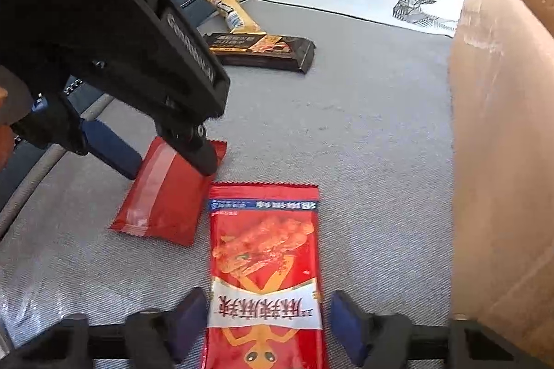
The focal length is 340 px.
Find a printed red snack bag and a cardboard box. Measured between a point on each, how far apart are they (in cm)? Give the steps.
Printed red snack bag: pixel (266, 330), depth ≈ 12.7 cm
Cardboard box: pixel (546, 197), depth ≈ 8.0 cm
Difference across the image ≈ 10.0 cm
Depth difference = 12.7 − 8.0 = 4.7 cm
Distance = √(difference across the image² + depth difference²) = √(10.0² + 4.7²) = 11.0 cm
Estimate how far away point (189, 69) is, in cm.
10.8
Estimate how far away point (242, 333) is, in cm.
12.7
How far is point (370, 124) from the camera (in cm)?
24.6
